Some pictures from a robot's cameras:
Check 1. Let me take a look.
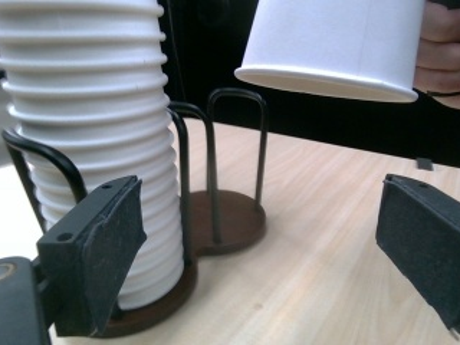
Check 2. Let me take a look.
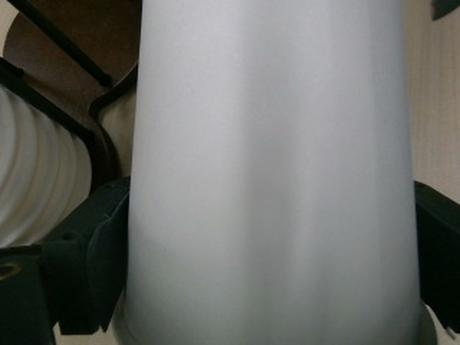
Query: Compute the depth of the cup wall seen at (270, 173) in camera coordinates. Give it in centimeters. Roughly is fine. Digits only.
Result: 5
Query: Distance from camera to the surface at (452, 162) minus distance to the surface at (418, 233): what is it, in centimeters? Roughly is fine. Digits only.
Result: 9
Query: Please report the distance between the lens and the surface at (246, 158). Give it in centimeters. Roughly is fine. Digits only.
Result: 5
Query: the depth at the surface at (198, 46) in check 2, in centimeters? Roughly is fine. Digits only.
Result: 6
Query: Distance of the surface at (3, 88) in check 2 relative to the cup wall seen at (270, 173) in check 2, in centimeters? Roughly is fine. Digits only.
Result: 13
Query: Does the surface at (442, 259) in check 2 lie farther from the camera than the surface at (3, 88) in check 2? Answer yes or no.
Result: No.
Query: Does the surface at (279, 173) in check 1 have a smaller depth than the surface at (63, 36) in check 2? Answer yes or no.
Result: No.
